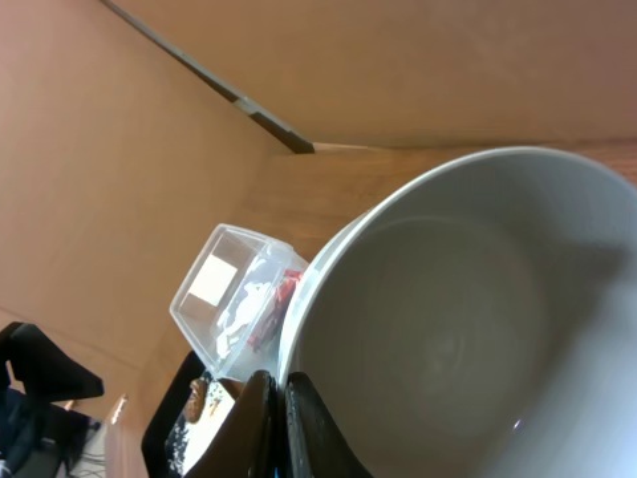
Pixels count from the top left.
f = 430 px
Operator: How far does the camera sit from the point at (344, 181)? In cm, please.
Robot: 73.6 centimetres
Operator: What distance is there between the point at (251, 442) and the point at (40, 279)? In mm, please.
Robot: 1029 millimetres
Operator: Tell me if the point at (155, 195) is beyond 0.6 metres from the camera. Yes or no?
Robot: yes
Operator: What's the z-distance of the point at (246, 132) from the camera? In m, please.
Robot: 1.073 metres
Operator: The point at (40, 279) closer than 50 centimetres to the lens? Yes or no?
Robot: no
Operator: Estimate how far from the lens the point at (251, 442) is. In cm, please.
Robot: 6.2 centimetres
